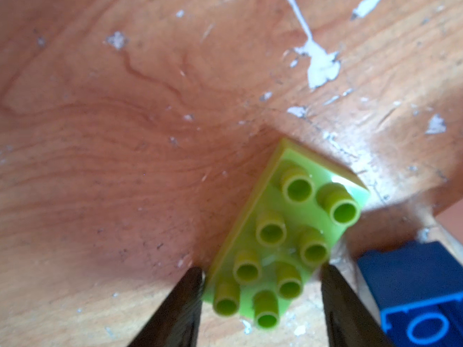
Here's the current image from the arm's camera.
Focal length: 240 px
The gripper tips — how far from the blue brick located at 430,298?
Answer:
5.7cm.
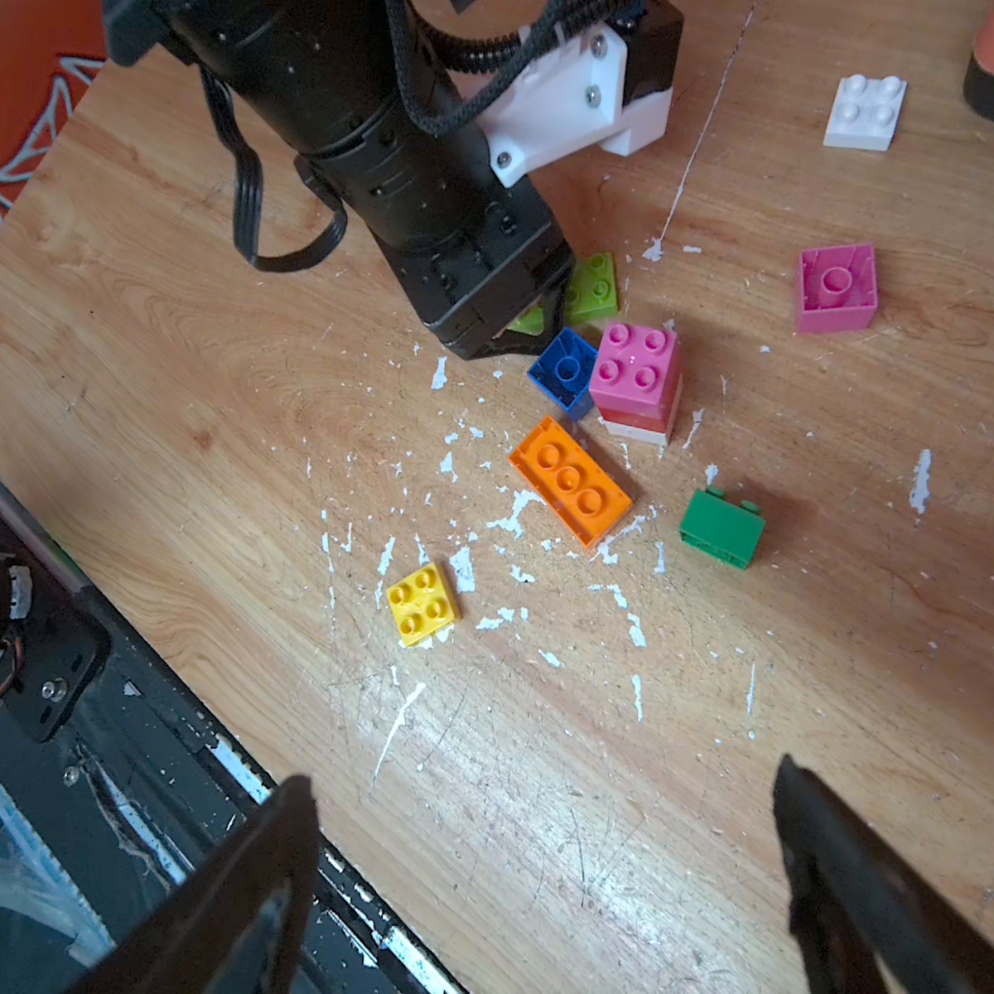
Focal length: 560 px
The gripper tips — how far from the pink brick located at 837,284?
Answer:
26.3cm.
